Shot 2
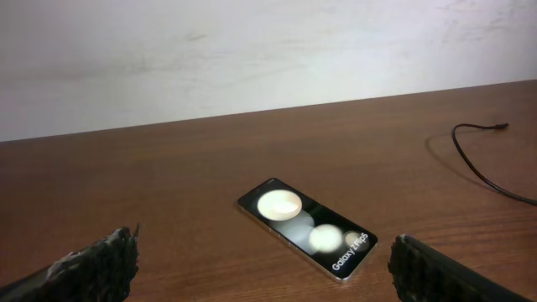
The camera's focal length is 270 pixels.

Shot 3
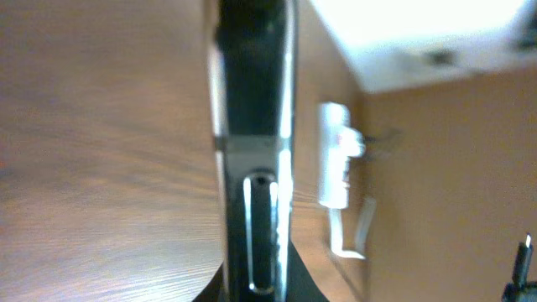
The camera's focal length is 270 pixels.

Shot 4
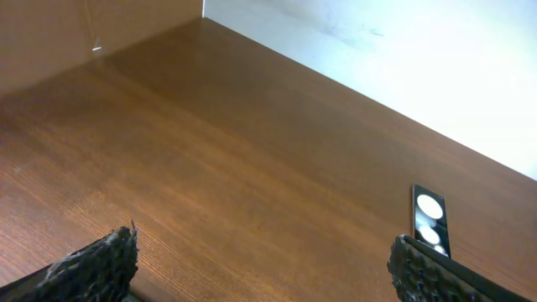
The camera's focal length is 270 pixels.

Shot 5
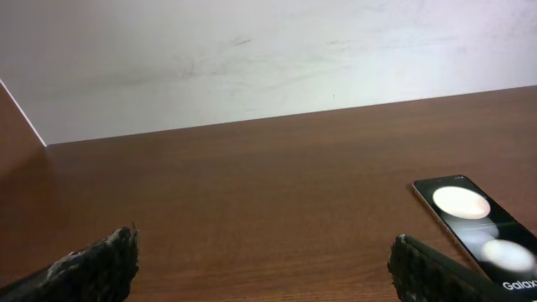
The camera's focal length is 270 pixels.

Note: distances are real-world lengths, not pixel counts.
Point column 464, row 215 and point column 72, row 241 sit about 49.2 cm from each other.
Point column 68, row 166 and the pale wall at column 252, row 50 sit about 44.5 cm from each other.
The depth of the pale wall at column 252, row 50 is 56.0 cm.
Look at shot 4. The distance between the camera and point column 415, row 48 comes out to 70.3 cm.
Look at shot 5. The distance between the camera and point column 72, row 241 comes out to 36.0 cm.
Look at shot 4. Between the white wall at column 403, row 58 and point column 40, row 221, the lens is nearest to point column 40, row 221.
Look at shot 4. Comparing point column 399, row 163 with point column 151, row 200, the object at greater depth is point column 399, row 163.
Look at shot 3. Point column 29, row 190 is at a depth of 14.5 cm.
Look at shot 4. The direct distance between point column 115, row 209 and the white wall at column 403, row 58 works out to 75.2 cm.
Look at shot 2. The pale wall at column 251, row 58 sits 56.9 cm from the camera.
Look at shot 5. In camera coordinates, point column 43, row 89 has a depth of 59.2 cm.
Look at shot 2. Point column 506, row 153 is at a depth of 42.2 cm.
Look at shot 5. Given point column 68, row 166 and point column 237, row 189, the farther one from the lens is point column 68, row 166.
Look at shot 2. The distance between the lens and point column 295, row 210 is 33.8 cm.
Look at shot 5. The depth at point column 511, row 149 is 41.3 cm.
